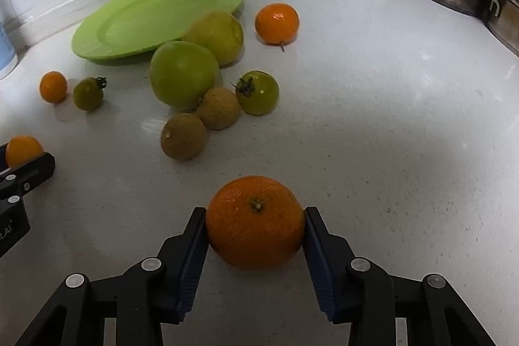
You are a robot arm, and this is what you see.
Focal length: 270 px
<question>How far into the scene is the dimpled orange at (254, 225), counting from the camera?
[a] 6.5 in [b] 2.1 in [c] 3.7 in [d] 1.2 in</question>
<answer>c</answer>
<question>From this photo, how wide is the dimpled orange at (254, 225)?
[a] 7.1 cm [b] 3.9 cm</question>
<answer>b</answer>
